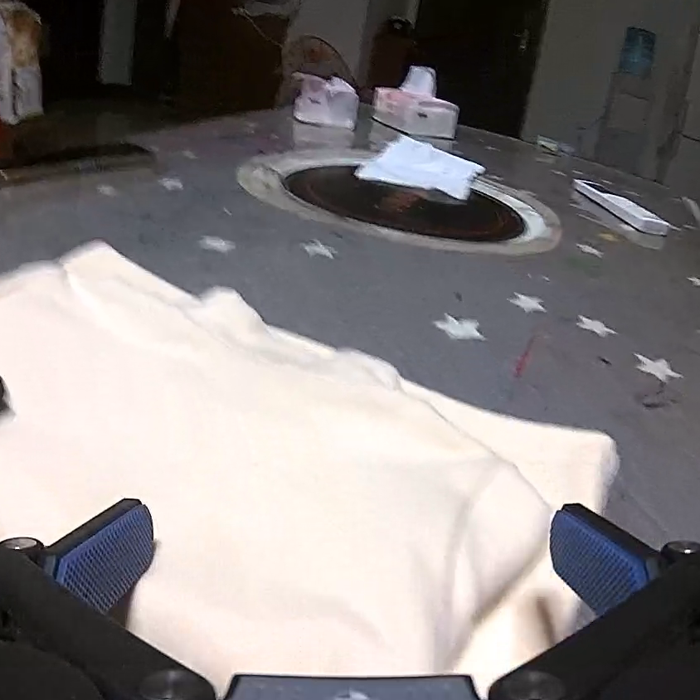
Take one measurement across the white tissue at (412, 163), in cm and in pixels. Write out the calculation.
Actual size ≈ 11.6 cm
Edges: (377, 156), (475, 177)
Apparent size = √((475 - 377)² + (177 - 156)²) = 100 px
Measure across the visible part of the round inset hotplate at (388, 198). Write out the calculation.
Actual size ≈ 31.6 cm
Edges: (241, 166), (560, 236)
Apparent size = √((560 - 241)² + (236 - 166)²) = 327 px
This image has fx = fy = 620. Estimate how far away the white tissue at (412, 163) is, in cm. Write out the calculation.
Depth = focal length × actual size / apparent size = 620 × 11.6 / 100 = 71.9 cm
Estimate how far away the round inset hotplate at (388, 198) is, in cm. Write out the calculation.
Depth = focal length × actual size / apparent size = 620 × 31.6 / 327 = 59.9 cm
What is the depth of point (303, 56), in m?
4.048
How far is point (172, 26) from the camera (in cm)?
360.7
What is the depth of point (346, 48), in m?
3.991
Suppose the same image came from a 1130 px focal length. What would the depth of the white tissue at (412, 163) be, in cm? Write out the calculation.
Depth = focal length × actual size / apparent size = 1130 × 11.6 / 100 = 131.1 cm
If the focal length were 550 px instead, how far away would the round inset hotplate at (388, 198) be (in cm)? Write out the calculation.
Depth = focal length × actual size / apparent size = 550 × 31.6 / 327 = 53.1 cm
